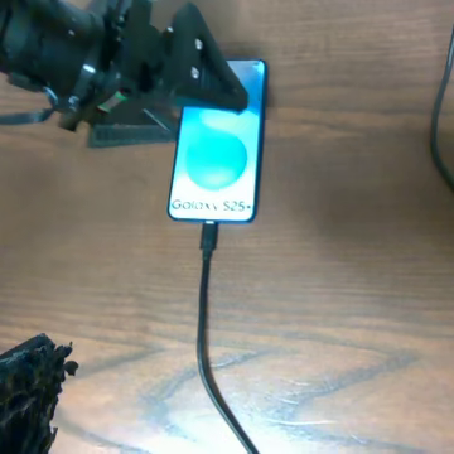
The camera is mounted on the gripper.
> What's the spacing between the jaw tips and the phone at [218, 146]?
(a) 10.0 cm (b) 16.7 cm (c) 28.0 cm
c
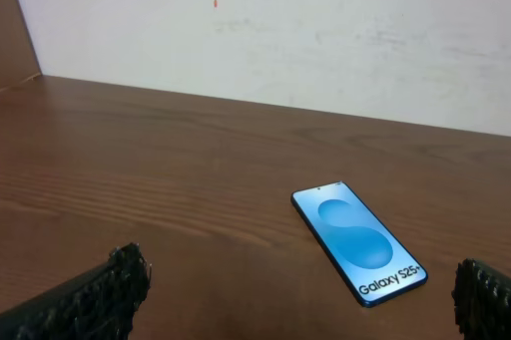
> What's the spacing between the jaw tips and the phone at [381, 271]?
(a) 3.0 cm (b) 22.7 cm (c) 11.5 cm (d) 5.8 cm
b
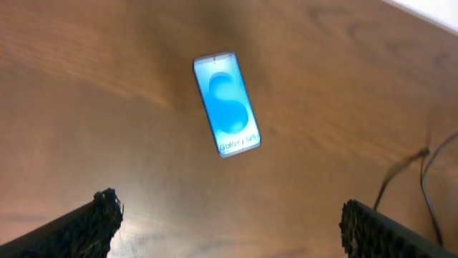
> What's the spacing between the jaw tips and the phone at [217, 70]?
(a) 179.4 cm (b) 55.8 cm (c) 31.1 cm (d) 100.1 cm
c
